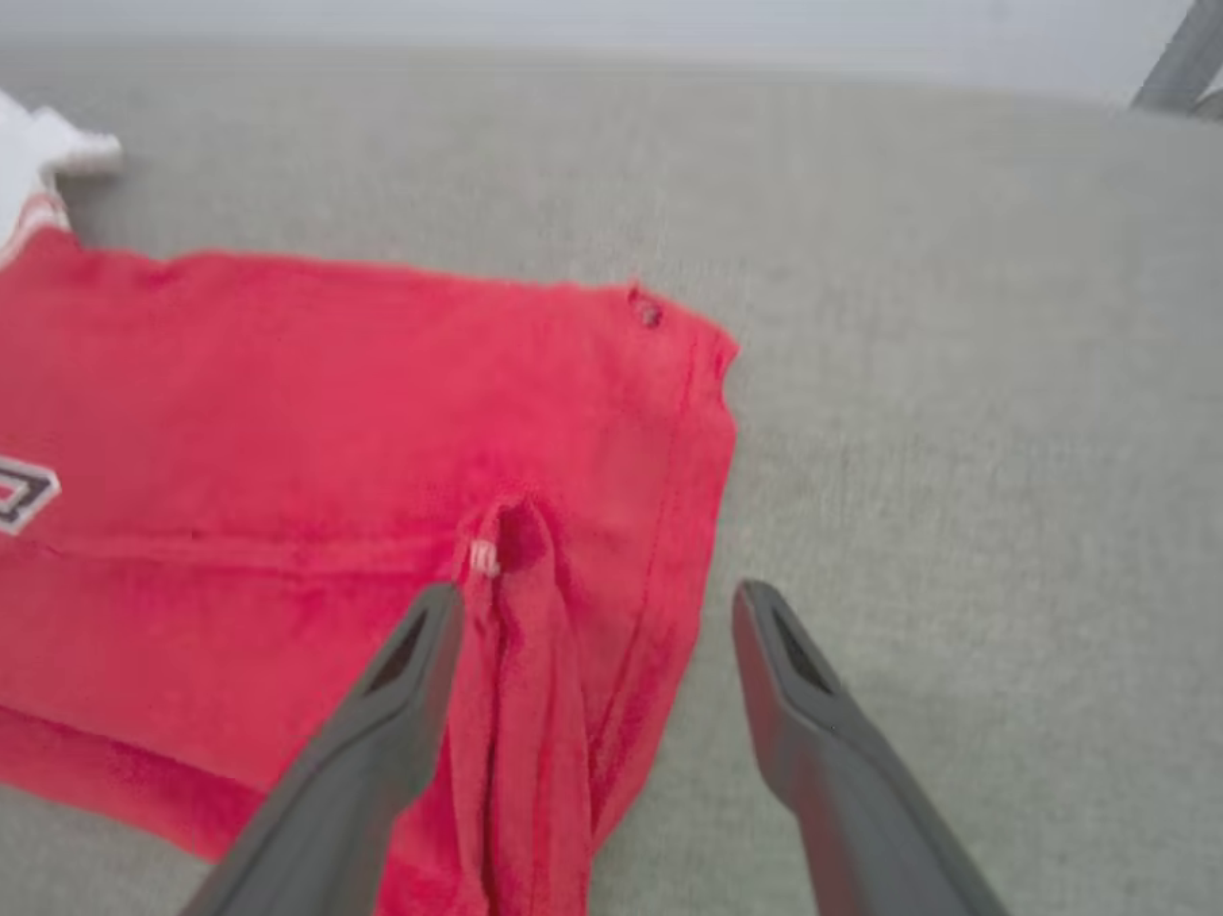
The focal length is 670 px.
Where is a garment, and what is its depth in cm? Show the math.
Location: (187, 450)
Opposite edges: (98, 811), (282, 257)
Apparent span = √((282 − 98)² + (811 − 257)²) = 584 px
Actual span ≈ 19.5 cm
Depth = focal length × actual span / apparent span = 670 × 19.5 / 584 = 22.4 cm
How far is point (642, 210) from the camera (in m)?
0.269
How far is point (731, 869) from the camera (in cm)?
17.0
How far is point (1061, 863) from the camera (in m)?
0.164
